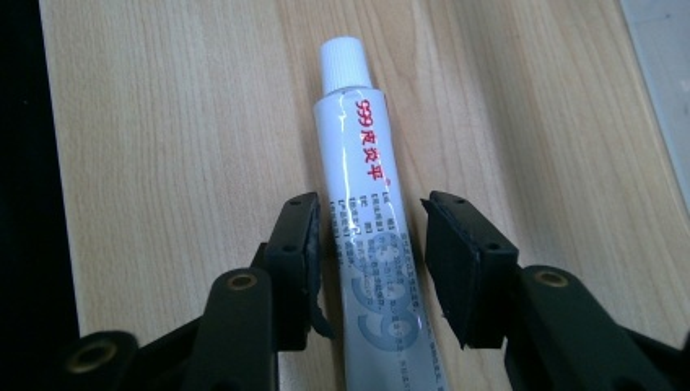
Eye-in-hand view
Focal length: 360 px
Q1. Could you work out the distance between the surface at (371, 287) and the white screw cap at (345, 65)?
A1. 0.063 meters

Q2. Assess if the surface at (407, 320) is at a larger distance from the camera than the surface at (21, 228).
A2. nope

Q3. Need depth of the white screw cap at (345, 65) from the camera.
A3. 0.104 meters

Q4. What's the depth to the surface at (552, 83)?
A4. 0.116 meters

